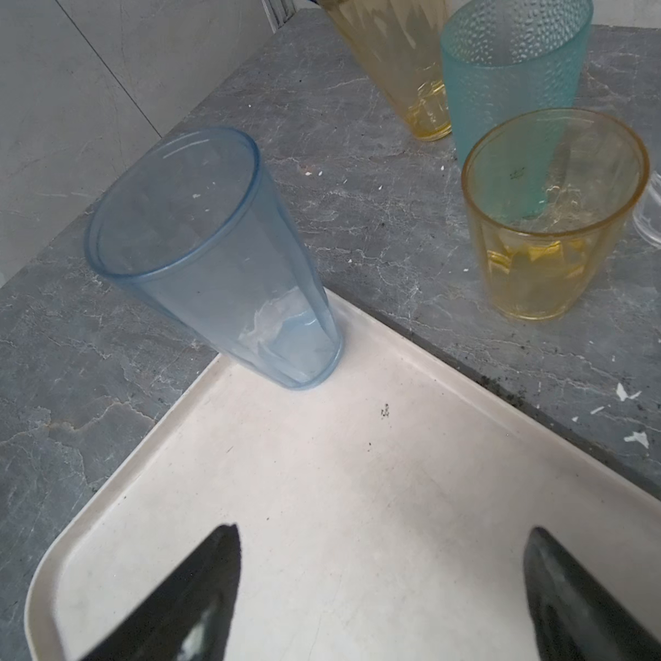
Imagine the robot picked up the tall translucent blue tumbler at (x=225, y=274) and placed it at the tray at (x=383, y=480). Would it have moved the object closer to the camera or farther from the camera? Farther.
To be placed on the tall translucent blue tumbler, does the tray at (x=383, y=480) have to go down or up in the frame? Up.
Can you confirm whether the tall translucent blue tumbler is narrower than 1.1 inches? No.
To reach the tall translucent blue tumbler, does the tray at (x=383, y=480) need to go left or right, judging by the image? Left.
